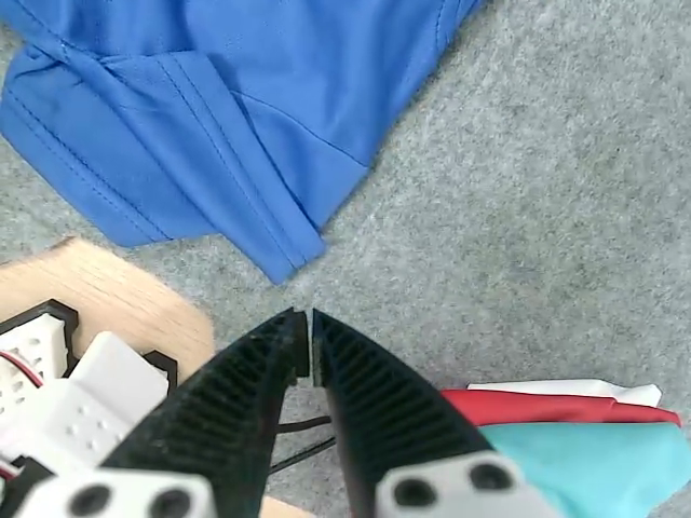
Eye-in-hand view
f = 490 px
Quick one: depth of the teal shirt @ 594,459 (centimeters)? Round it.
22

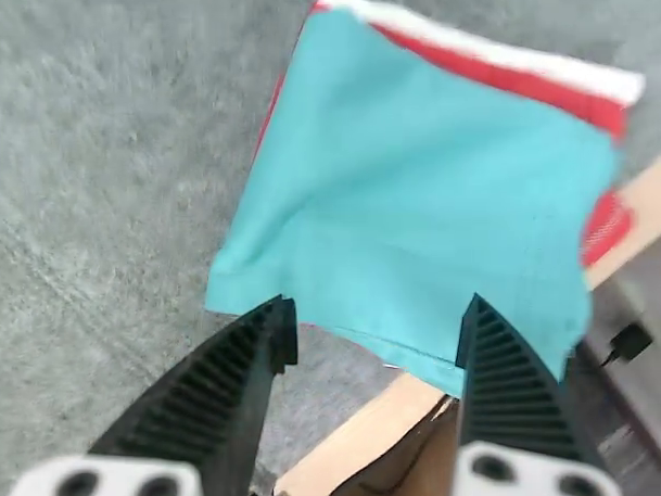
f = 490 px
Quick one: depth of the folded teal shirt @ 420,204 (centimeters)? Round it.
25

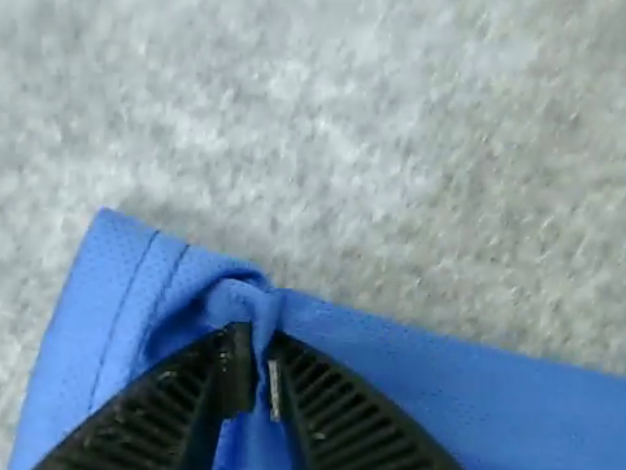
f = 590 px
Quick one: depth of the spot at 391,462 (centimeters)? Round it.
9

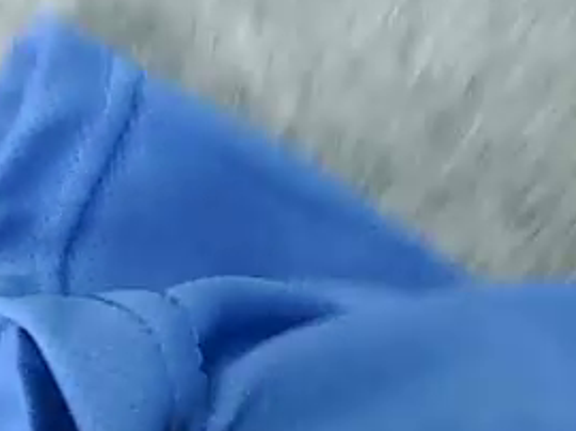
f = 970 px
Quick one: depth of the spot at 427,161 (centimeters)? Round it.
20

